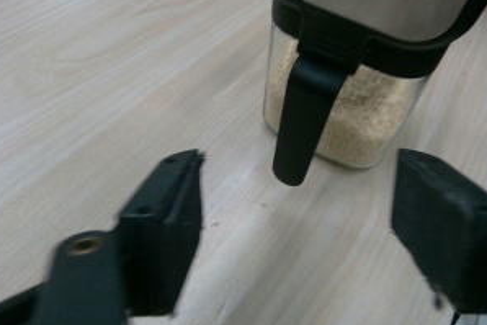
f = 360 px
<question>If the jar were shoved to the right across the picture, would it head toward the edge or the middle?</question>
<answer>the edge</answer>
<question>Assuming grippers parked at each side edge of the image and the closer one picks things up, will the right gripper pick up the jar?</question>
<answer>yes</answer>
